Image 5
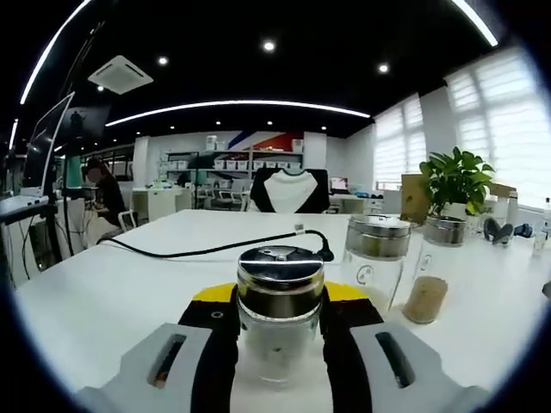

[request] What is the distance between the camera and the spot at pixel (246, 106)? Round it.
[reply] 4.1 metres
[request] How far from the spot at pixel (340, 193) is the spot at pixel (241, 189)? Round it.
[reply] 2.8 metres
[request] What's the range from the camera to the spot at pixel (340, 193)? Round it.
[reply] 3.1 metres
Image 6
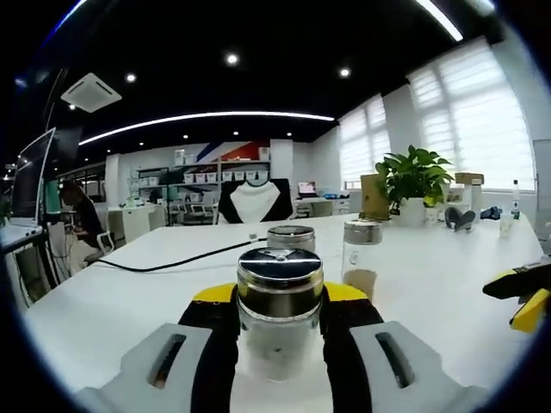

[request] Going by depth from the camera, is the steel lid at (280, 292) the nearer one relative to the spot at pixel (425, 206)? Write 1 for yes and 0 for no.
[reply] 1
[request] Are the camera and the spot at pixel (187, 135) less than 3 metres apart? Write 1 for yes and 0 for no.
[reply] 0
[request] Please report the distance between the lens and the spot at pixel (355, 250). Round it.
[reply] 0.2 metres
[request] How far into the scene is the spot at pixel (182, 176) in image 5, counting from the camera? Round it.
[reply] 4.6 metres
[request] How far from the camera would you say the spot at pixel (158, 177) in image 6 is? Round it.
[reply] 3.2 metres
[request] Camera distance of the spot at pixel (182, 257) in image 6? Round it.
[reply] 0.4 metres
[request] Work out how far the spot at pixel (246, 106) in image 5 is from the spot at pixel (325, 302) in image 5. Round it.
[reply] 4.9 metres
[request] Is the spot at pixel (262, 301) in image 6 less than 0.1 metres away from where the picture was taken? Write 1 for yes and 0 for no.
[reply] 1
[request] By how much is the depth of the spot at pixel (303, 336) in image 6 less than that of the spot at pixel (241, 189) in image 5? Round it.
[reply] 4.8 metres
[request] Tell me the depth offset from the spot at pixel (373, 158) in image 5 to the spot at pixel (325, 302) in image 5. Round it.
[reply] -3.7 metres
